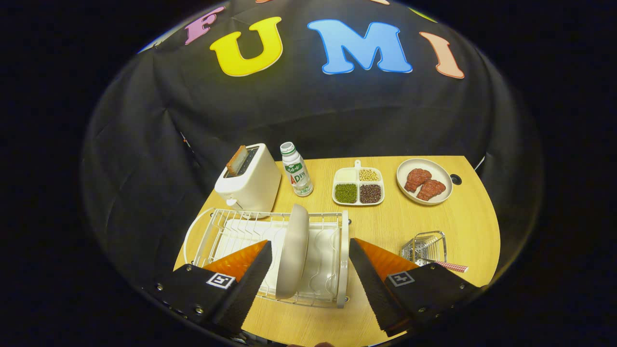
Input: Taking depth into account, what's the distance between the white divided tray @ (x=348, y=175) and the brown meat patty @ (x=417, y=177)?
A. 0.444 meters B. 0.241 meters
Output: B.
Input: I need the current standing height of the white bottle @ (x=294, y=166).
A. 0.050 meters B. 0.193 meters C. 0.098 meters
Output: B.
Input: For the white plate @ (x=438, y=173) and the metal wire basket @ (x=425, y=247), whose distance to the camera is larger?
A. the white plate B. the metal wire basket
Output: A.
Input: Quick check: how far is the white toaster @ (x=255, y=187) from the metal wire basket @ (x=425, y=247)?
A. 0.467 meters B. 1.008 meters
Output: A.
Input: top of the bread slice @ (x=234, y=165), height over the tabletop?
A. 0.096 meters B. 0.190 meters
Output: B.
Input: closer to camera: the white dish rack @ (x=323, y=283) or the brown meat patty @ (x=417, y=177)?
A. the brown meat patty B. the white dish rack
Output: B.
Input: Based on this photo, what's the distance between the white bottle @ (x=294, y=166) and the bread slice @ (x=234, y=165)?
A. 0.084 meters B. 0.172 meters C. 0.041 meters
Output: B.
